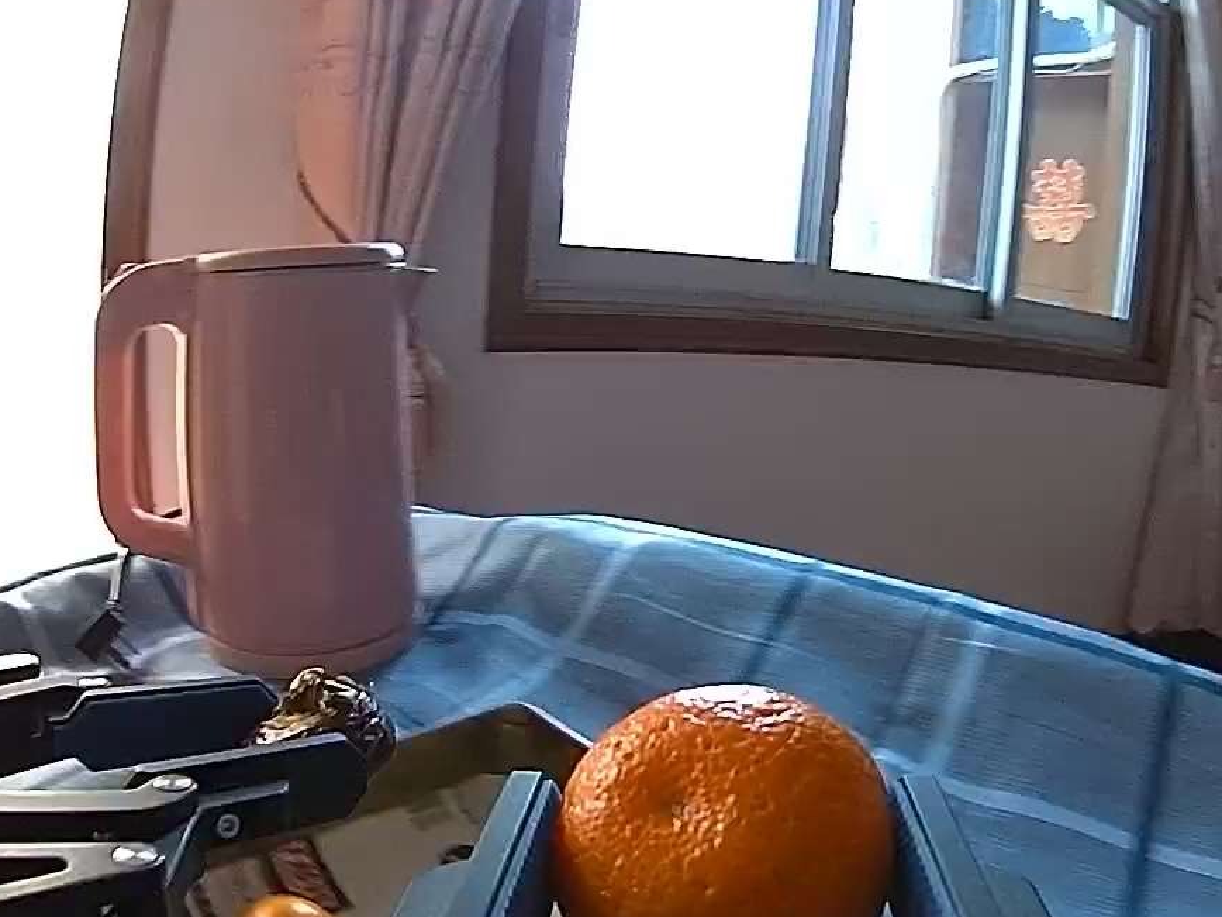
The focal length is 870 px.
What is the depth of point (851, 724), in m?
0.396
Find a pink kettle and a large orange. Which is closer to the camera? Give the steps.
Pink kettle: at (294, 544), depth: about 41.5 cm
Large orange: at (724, 830), depth: about 9.7 cm
Depths: 9.7 < 41.5
Answer: large orange
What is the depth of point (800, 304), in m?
1.484
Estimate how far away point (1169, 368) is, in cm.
207.6
